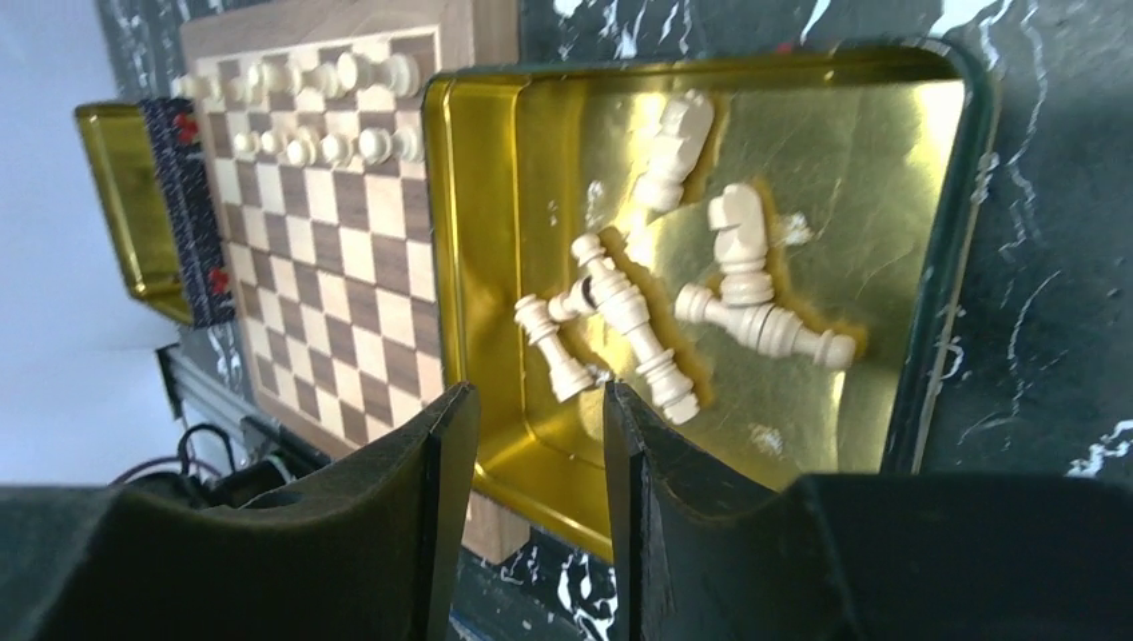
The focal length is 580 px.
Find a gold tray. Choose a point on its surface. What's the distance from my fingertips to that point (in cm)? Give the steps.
Where the fingertips would meet: pixel (536, 395), depth ≈ 14.9 cm
Gold tray: pixel (111, 123), depth ≈ 49.4 cm
Forward = object depth − fingertip depth = 49.4 − 14.9 = 34.5 cm
Right of the fingertips ≈ -38.5 cm
Down from the fingertips ≈ -19.3 cm
Distance = √(forward² + right² + down²) = √(34.5² + (-38.5)² + (-19.3)²) = 55.2 cm
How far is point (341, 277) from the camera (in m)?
0.33
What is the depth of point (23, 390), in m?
0.61
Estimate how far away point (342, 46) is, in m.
0.27
